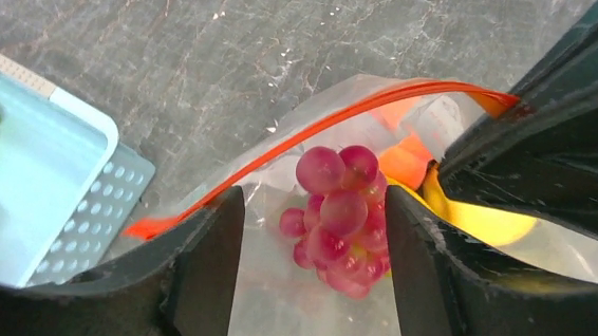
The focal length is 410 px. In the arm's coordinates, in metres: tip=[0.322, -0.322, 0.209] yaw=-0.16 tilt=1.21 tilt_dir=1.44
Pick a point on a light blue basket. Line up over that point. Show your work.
Light blue basket: pixel (60, 188)
Going straight down, the gripper lands at: (330, 242)
Error right in the picture ≈ -0.229 m
Error up in the picture ≈ 0.046 m
Picture right, in the arm's axes = (cos(yaw), sin(yaw)) = (cos(-0.16), sin(-0.16)) = (0.987, -0.159)
Picture up, in the arm's axes = (-sin(yaw), cos(yaw)) = (0.159, 0.987)
Move = error right × picture right + error up × picture up = -0.229 × (0.987, -0.159) + 0.046 × (0.159, 0.987) = (-0.219, 0.082) m
Goal = tip + move = (0.322, -0.322) + (-0.219, 0.082) = (0.103, -0.240) m
Distance to move = √((-0.219)² + 0.082²) = 0.234 m
Already lined up (within 0.02 m)? 0.234 ≥ 0.02, so no
